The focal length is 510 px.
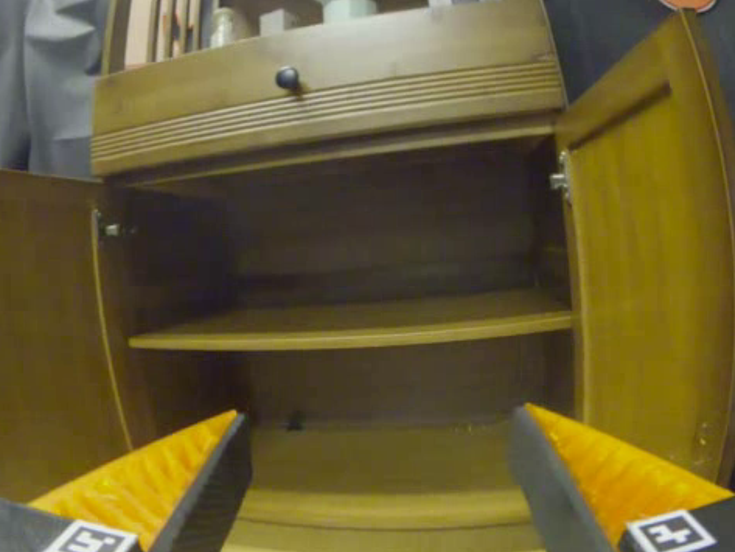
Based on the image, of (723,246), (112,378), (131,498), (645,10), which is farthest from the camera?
(645,10)

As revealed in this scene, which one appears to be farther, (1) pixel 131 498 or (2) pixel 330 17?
(2) pixel 330 17

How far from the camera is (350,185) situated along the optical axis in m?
0.88

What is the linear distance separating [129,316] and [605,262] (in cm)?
56.9

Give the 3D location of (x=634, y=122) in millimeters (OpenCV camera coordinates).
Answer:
(177, -110, 280)

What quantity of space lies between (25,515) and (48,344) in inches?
19.13

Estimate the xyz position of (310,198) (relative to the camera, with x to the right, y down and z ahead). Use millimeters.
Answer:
(-105, -159, 892)

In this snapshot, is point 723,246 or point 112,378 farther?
point 112,378

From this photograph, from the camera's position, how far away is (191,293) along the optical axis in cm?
78.0

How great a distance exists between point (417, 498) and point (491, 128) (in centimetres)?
56.0

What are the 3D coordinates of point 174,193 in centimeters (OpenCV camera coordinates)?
(-30.4, -14.0, 73.2)

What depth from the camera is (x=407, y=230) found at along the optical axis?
87.0 centimetres

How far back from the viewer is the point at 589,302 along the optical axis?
1.470 ft

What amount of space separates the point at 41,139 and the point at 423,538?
111.8 centimetres

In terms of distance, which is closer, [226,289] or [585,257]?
[585,257]

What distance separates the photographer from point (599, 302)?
16.60 inches

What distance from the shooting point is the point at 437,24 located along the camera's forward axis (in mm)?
464

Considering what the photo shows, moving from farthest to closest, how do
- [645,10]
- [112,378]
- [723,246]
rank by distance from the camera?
1. [645,10]
2. [112,378]
3. [723,246]

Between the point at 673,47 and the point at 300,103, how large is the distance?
383 millimetres

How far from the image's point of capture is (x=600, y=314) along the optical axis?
16.42 inches

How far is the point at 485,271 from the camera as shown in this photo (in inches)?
33.52

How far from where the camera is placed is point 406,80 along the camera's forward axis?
0.47m

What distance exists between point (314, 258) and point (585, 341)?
553mm
